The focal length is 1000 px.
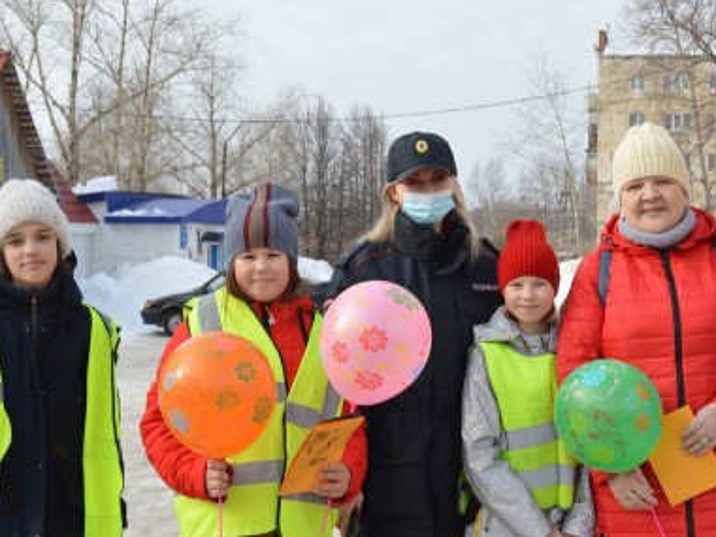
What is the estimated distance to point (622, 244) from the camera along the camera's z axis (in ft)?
10.1

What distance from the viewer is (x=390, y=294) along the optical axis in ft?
9.89

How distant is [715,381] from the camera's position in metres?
2.94

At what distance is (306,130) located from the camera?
5370cm

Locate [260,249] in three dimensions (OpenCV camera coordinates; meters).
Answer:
(-0.30, -0.06, 3.21)

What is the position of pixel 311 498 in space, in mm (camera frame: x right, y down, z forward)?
(-143, 722, 3176)

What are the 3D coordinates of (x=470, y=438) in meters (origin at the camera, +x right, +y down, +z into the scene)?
(0.35, 0.54, 3.15)

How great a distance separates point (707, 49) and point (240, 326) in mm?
31127

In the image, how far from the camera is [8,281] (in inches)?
130

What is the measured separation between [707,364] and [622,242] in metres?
0.45

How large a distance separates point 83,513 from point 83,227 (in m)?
28.3

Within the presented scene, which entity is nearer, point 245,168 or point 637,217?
point 637,217

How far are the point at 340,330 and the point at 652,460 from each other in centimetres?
101

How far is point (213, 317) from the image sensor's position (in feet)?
10.5

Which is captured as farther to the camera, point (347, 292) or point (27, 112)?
point (27, 112)

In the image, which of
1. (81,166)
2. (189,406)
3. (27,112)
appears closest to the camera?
(189,406)

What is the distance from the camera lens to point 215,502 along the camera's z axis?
10.2ft

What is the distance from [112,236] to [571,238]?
24.7m

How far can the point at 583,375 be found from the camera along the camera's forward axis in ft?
9.35

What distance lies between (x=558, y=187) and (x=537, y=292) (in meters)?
43.0

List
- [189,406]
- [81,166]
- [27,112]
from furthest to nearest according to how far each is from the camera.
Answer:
[81,166]
[27,112]
[189,406]

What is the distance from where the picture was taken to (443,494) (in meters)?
3.25

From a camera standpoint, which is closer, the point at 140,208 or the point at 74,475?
the point at 74,475
